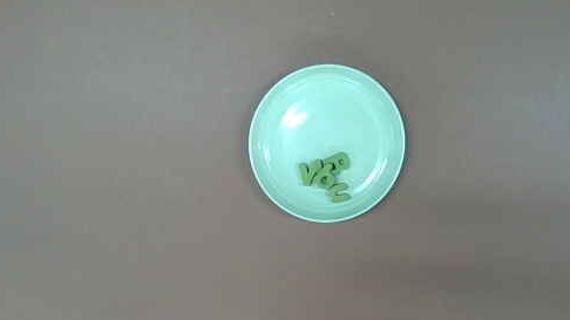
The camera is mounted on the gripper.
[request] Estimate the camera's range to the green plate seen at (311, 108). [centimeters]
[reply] I'd say 59.5 cm.
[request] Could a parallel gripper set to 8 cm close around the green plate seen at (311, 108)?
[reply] no
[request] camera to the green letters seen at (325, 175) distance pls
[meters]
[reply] Estimated at 0.602 m.
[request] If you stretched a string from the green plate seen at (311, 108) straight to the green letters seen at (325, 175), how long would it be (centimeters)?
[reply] 8.9 cm
